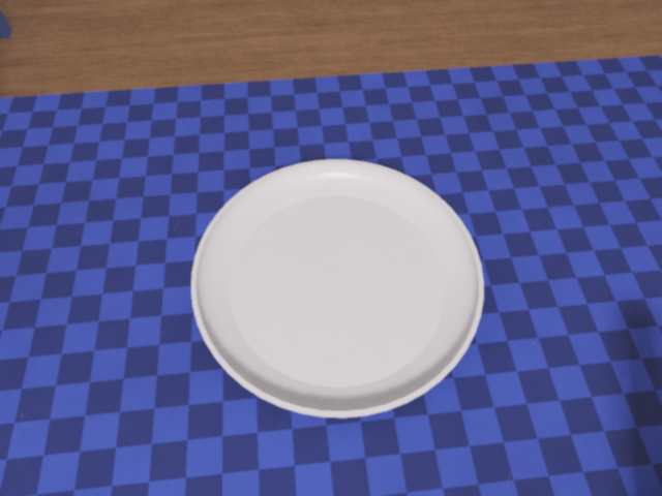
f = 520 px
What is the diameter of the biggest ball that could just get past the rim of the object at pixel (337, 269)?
154 millimetres
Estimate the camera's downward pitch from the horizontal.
58 degrees
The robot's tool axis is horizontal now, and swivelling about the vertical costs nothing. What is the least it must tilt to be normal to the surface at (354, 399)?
64 degrees
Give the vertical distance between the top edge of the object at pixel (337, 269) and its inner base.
14 millimetres
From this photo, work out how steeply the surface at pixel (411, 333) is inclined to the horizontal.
0 degrees
